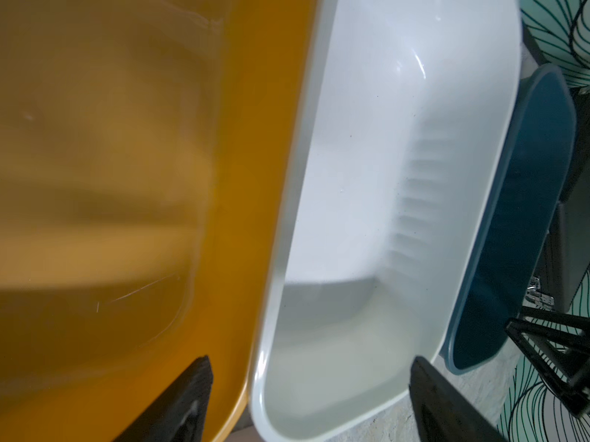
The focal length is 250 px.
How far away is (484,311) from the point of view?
0.902 feet

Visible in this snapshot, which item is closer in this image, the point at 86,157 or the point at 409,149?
the point at 86,157

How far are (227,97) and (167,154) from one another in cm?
4.0

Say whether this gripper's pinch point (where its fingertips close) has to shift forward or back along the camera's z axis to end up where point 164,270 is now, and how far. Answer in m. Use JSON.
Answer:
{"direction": "forward", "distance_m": 0.043}

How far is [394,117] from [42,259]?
219mm

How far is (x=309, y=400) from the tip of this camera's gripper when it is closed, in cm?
6.7

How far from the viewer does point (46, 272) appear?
0.374 ft

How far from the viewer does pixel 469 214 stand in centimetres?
17.3

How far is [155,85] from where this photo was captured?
0.12 m

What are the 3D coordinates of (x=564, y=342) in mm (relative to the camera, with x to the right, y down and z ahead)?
(252, 106, 213)

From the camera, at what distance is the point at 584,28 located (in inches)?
11.41

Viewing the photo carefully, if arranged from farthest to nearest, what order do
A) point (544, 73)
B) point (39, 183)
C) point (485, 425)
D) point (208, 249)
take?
point (544, 73) → point (208, 249) → point (39, 183) → point (485, 425)

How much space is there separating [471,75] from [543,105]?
9.9cm

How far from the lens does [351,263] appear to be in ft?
0.66

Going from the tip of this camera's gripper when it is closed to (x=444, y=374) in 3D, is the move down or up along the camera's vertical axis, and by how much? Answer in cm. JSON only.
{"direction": "down", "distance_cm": 14.7}

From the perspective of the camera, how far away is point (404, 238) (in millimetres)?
216

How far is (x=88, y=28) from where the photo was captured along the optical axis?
103 millimetres

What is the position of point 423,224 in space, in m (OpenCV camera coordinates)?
(0.110, 0.003, 0.206)

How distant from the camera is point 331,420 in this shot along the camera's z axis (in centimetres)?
13.4

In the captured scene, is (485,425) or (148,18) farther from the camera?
(148,18)

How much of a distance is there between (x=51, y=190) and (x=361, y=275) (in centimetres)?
19.7

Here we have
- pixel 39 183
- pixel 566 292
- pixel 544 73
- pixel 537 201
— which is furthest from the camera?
pixel 566 292

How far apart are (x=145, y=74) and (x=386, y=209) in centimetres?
17.8

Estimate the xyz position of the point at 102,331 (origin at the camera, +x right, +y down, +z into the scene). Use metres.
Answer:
(-0.096, 0.052, 0.129)

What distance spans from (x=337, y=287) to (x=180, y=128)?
0.493 ft

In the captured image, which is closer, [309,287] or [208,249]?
[208,249]

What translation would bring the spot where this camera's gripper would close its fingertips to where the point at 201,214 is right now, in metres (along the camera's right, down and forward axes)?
(-0.056, -0.055, 0.045)
